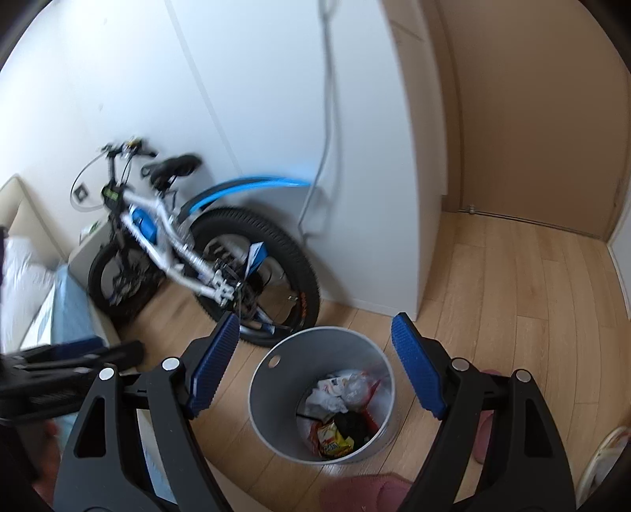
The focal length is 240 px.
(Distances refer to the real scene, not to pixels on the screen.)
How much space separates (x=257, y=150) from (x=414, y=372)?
1.578 feet

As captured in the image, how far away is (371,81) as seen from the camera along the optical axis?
0.872 feet

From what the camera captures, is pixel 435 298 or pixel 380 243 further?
pixel 435 298

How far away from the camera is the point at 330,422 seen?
1.417 ft

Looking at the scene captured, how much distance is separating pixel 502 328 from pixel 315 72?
2.417 feet

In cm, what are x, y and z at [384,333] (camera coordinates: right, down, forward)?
(19.3, 22.5, 63.5)

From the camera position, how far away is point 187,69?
36.1cm

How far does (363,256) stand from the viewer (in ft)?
1.775

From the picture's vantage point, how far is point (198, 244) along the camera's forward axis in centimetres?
60.2

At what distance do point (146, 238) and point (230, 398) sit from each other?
23.45 inches

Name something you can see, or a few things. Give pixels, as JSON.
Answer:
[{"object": "brown door", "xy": [532, 118]}]

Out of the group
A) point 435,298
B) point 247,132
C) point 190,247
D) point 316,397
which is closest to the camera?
point 247,132

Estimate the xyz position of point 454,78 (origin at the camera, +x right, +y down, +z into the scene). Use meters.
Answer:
(0.450, -0.565, 0.534)

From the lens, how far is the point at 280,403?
1.386 ft

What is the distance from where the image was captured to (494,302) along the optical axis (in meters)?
0.564

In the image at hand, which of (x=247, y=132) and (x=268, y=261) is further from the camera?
(x=268, y=261)

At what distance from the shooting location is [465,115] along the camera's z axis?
608 millimetres
